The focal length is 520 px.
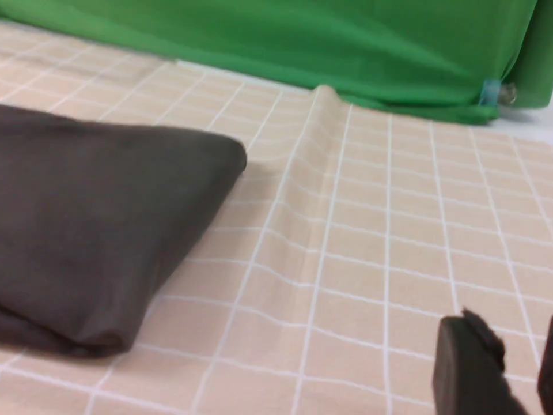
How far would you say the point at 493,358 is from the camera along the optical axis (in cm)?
9.0

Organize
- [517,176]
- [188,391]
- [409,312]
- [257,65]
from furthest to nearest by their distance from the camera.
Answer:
[257,65]
[517,176]
[409,312]
[188,391]

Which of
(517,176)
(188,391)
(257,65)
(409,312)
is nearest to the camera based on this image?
(188,391)

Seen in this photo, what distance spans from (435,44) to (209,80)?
27.2 cm

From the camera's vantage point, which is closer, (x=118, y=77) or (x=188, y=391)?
(x=188, y=391)

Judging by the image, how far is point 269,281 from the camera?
1.146ft

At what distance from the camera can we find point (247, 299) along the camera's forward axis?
33.3 cm

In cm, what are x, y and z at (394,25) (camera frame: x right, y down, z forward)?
(13.9, -21.4, 61.1)

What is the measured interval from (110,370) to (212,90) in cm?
39.9

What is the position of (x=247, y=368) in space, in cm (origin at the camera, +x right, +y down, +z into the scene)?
(-1.6, 8.8, 28.9)

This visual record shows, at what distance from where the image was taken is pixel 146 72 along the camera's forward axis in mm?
628

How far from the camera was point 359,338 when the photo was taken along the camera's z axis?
31.7 cm

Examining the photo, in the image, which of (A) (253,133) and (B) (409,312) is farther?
(A) (253,133)

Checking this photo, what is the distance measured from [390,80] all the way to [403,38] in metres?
0.05

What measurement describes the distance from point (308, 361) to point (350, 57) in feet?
1.43

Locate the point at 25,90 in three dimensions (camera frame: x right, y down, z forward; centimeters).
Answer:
(-24.9, -11.7, 54.7)

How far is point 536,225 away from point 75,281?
1.243 feet

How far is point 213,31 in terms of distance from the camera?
0.65 meters

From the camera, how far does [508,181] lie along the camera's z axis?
0.52 metres

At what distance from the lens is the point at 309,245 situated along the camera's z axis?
0.39 metres

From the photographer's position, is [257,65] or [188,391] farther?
[257,65]

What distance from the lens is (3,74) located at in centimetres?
56.9

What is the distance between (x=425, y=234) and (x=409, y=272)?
58 mm
